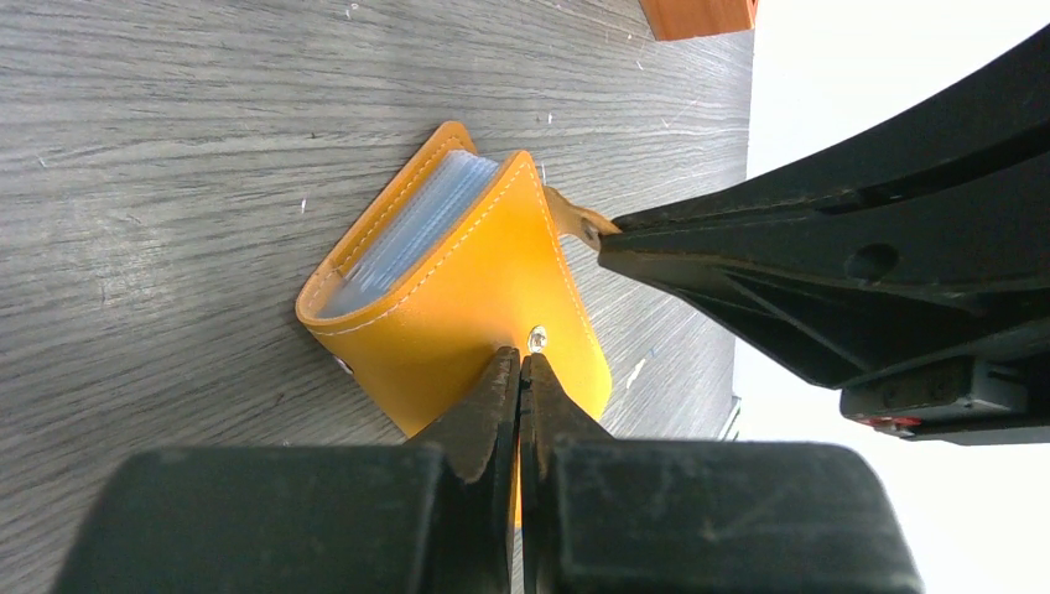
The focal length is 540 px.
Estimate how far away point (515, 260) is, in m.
0.140
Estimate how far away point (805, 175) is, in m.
0.125
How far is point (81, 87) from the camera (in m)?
0.084
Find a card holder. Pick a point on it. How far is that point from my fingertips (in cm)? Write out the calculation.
Where the fingertips would meet: pixel (515, 364), depth ≈ 14.9 cm
Card holder: pixel (487, 293), depth ≈ 13.4 cm
Forward = object depth - fingertip depth = 13.4 - 14.9 = -1.5 cm
Right of the fingertips ≈ -0.7 cm
Down from the fingertips ≈ -1.9 cm
Total distance = √(forward² + right² + down²) = √((-1.5)² + (-0.7)² + (-1.9)²) = 2.5 cm
